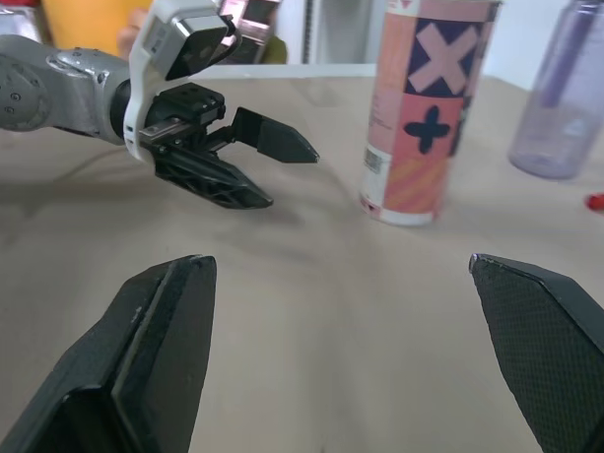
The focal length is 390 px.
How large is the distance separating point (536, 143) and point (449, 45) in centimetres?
20.8

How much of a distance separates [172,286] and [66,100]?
263 millimetres

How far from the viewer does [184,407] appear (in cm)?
7.0

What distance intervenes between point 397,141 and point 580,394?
0.210 meters

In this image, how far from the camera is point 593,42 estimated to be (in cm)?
31.3

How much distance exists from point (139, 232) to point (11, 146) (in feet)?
0.655

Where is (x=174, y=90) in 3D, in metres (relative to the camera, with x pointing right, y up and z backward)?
(-0.086, 0.093, -0.263)

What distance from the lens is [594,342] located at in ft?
0.194

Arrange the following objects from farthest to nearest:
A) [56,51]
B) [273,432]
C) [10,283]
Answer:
[56,51] > [10,283] > [273,432]

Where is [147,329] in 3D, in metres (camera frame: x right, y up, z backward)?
(-0.025, -0.017, -0.062)

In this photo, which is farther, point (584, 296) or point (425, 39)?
point (425, 39)

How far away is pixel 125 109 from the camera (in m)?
0.271

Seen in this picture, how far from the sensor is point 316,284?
0.225 metres

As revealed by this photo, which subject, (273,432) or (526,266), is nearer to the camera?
(526,266)

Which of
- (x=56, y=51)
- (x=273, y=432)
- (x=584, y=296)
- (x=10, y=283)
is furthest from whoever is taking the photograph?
(x=56, y=51)

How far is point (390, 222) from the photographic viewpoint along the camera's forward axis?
0.928 ft

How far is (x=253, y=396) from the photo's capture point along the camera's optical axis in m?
0.164

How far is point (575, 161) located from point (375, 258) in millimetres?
249

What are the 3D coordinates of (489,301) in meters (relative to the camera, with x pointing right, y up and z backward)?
(0.046, -0.018, -0.092)

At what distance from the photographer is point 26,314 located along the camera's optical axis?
0.645ft

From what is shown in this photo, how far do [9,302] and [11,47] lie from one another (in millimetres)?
173

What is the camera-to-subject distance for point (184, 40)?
0.720 ft
